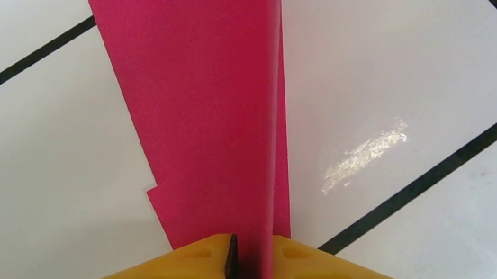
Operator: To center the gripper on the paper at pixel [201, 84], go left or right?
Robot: left
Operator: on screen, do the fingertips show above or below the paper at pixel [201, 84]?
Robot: below
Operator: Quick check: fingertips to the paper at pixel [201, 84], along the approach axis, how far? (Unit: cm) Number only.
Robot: 3.2
